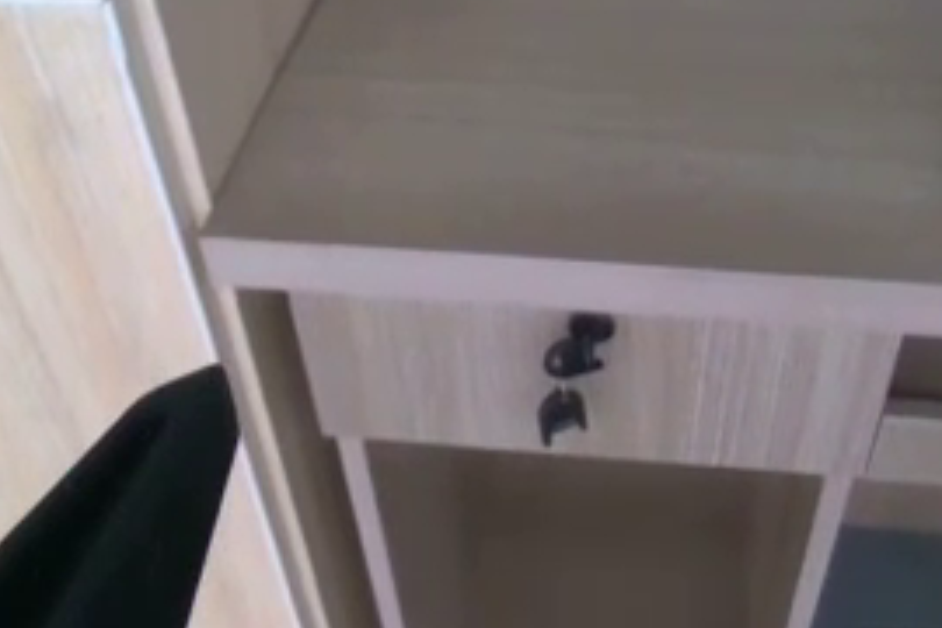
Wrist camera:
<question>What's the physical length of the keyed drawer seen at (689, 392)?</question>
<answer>about 28.5 cm</answer>
